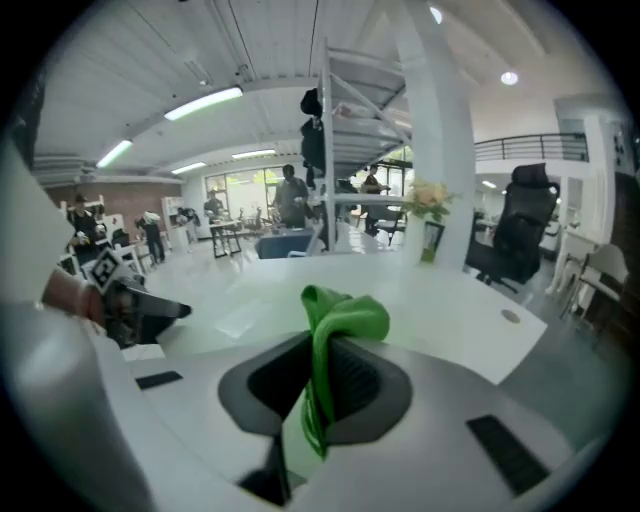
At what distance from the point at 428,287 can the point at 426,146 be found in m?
0.643

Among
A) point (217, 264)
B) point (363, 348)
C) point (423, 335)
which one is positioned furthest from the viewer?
point (217, 264)

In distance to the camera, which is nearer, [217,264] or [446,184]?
[446,184]

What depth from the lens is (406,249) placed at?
52.6cm

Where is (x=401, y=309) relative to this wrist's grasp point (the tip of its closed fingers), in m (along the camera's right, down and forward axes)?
(0.184, 0.063, 0.201)

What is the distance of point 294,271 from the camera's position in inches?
20.20

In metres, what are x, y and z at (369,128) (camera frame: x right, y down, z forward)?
(0.277, -0.769, 0.708)

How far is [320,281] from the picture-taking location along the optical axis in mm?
447

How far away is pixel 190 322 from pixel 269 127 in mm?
4105

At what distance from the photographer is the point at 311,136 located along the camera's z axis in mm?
638

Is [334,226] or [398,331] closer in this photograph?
[398,331]

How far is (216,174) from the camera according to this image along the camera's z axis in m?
3.780

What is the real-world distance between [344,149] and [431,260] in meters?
1.107

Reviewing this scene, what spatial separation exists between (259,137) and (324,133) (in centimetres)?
376.5

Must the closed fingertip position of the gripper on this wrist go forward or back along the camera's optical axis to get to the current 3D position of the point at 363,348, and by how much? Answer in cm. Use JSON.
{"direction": "back", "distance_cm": 2.9}

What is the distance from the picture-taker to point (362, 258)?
2.019ft

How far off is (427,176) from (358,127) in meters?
0.499

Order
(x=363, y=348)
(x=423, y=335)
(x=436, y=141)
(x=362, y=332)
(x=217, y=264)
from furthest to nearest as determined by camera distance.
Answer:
(x=217, y=264) → (x=436, y=141) → (x=423, y=335) → (x=362, y=332) → (x=363, y=348)

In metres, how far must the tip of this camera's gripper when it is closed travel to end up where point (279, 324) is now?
0.209

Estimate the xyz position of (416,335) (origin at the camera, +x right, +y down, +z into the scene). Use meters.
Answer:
(0.173, 0.143, 0.234)

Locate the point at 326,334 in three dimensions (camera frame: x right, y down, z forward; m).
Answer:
(0.003, 0.052, 0.096)

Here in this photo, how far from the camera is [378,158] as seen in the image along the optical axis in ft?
3.903

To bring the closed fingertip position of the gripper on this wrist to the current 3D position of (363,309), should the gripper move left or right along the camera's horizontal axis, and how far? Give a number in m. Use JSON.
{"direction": "right", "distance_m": 0.038}

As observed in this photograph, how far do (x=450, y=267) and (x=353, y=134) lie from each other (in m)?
0.953

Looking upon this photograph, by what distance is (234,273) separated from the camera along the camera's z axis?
243.6 centimetres

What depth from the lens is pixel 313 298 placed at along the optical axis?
11.4 cm

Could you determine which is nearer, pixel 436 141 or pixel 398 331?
pixel 398 331
